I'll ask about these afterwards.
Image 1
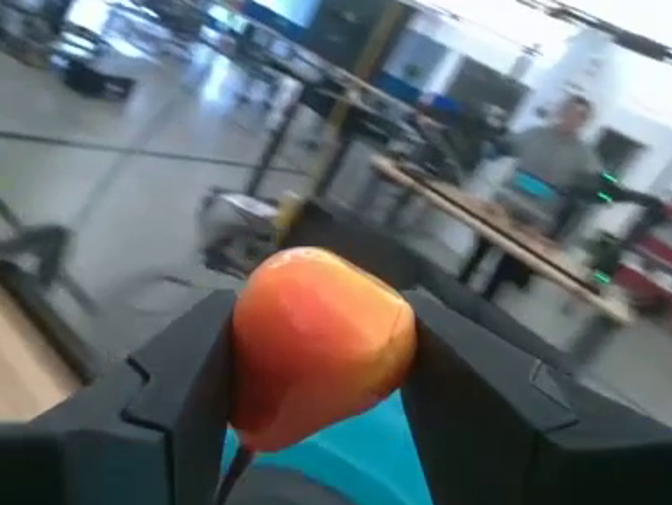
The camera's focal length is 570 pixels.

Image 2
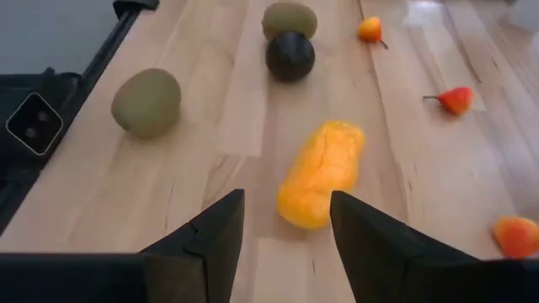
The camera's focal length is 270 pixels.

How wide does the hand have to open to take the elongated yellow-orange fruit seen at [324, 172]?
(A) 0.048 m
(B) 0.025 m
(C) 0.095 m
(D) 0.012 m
A
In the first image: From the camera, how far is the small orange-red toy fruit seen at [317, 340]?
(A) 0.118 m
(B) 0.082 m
B
